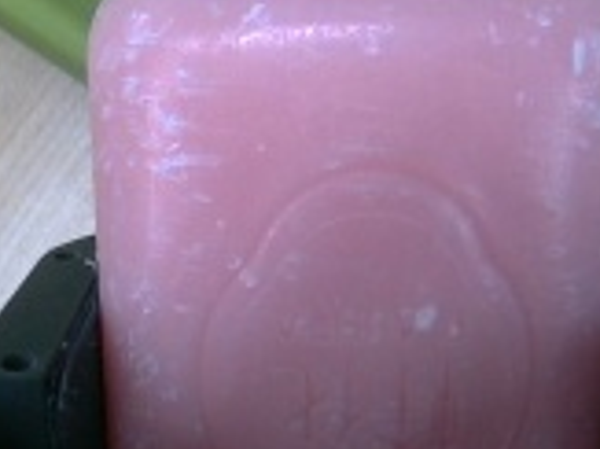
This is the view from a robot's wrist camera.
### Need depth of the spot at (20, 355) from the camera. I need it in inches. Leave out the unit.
2.5

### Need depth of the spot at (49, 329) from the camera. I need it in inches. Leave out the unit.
2.7

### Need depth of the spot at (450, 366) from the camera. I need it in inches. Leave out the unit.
2.6

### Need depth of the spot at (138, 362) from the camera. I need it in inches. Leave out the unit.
2.7

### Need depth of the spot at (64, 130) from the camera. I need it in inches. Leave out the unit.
6.1

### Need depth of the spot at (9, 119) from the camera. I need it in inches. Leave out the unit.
6.2

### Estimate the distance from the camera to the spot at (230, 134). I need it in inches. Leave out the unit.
2.6

